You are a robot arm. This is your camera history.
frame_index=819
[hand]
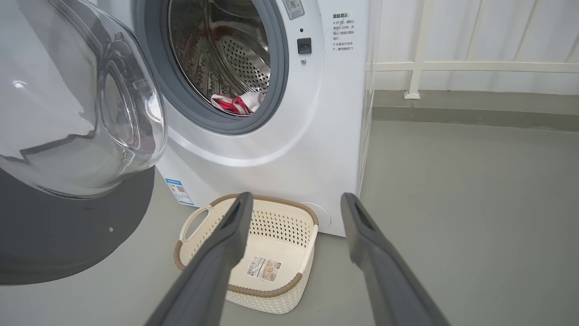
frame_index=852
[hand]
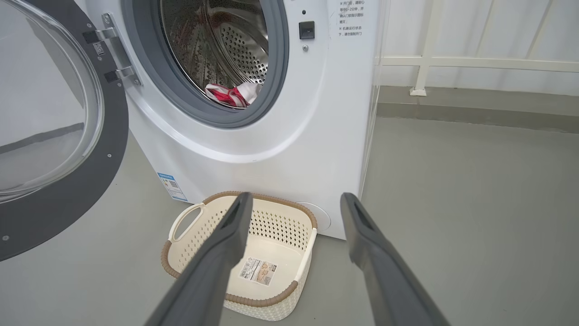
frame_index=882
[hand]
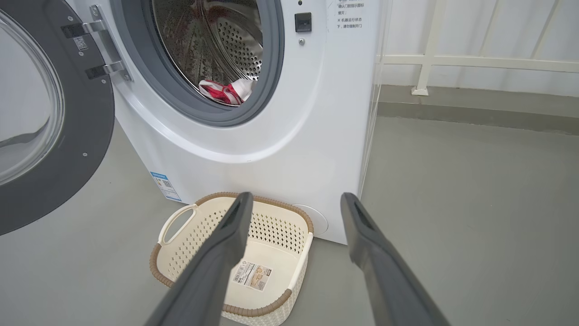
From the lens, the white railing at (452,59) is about 96.2 cm away.
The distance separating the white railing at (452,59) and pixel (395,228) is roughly 87.1 cm.
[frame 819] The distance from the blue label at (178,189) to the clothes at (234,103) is 36.8 cm.
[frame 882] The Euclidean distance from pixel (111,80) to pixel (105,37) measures 8.4 cm.
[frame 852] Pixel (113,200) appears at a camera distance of 81.6 cm.
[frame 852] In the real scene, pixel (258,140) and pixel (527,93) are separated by 135.0 cm, point to point.
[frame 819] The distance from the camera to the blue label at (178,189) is 72.8 cm.
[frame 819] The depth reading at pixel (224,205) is 59.2 cm.
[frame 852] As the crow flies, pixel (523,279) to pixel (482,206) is 20.7 cm.
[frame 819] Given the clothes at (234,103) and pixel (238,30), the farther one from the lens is pixel (238,30).
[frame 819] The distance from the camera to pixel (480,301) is 43.1 cm.
